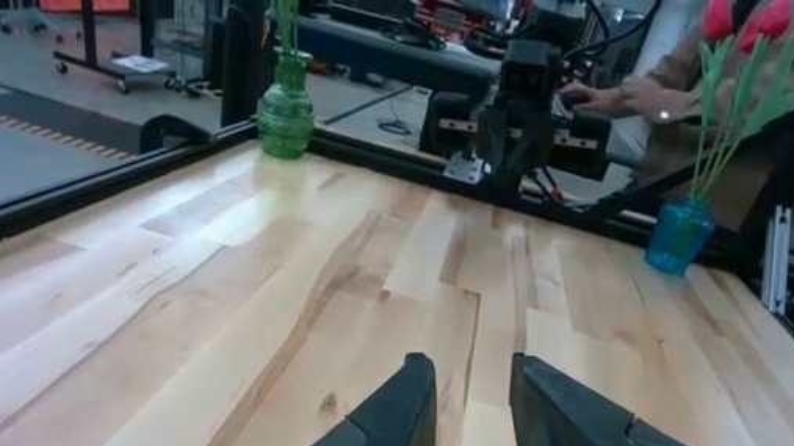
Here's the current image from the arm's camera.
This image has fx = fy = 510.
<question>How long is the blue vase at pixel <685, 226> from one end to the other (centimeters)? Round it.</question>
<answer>Probably 10 cm.</answer>
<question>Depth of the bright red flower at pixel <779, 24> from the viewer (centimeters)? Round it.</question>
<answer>The camera is 55 cm from the bright red flower at pixel <779, 24>.</answer>
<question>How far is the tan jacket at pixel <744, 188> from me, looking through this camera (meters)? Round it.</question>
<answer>I'd estimate 0.70 m.</answer>
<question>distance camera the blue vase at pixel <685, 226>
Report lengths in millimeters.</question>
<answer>Depth: 628 mm.</answer>
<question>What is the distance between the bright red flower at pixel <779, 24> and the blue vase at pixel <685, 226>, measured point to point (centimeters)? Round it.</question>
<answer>Roughly 24 cm.</answer>
